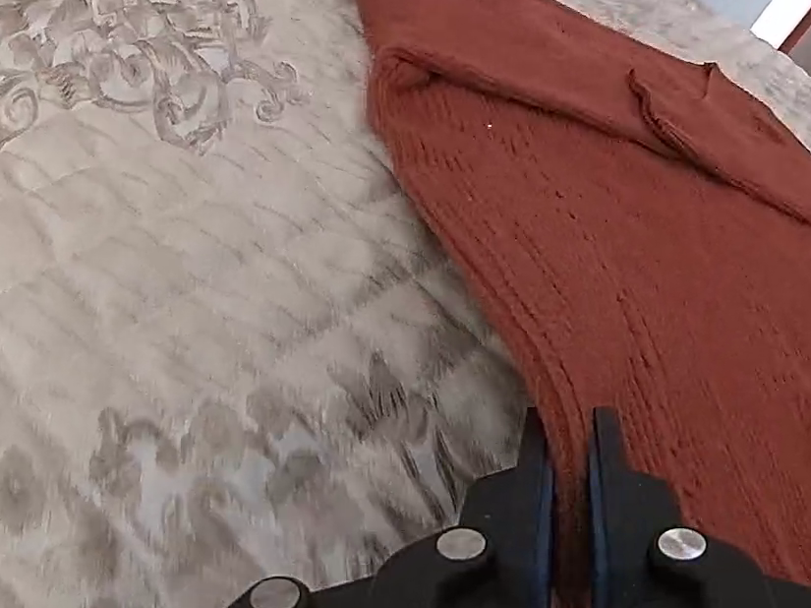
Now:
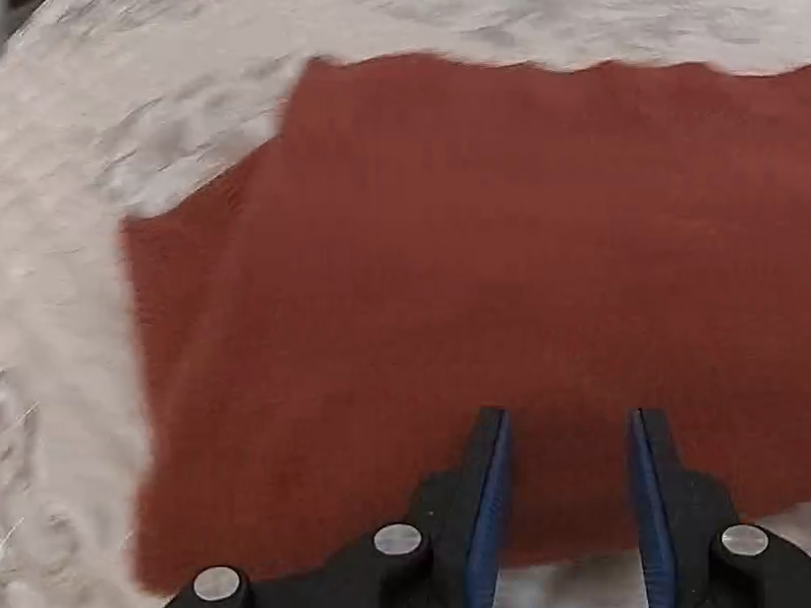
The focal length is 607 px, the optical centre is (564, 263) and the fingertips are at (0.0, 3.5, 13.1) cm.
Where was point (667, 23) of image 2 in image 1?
[637, 17]
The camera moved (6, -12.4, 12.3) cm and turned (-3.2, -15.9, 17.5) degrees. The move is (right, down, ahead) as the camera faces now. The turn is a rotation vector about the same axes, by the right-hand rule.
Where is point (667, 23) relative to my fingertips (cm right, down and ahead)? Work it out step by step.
Match in image 1: (637, 17)
Lens distortion: too large to triangulate
Depth ≈ 30.8 cm
Right of the camera ≈ 5.6 cm
Down from the camera ≈ -13.1 cm
From the fingertips = (right, down, depth) - fingertips = (5.6, -13.1, 30.8) - (0.0, 3.5, 13.1) = (5.6, -16.6, 17.7) cm
Would the fingertips close on that exact spot? no
